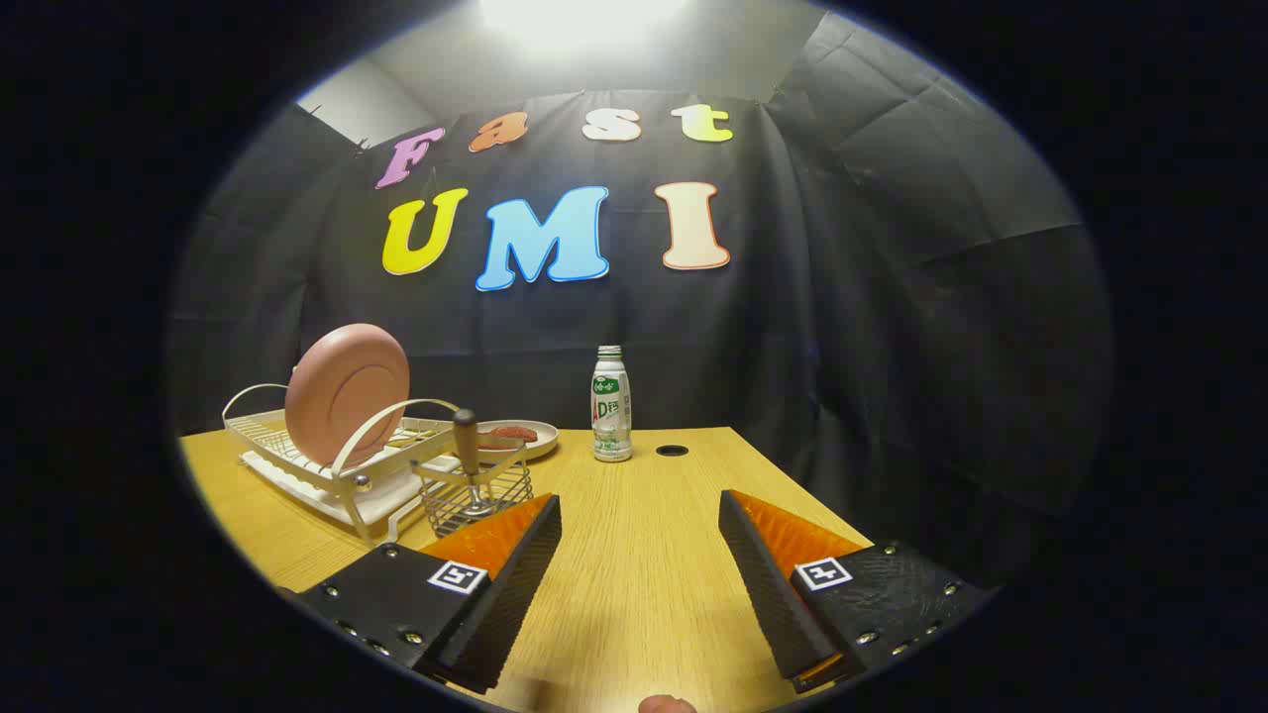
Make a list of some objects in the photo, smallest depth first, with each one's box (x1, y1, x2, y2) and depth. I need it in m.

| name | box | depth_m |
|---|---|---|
| white bottle | [589, 346, 632, 461] | 0.452 |
| colorful letter | [654, 182, 730, 269] | 0.697 |
| colorful letter | [476, 186, 608, 291] | 0.699 |
| colorful letter | [382, 188, 469, 275] | 0.704 |

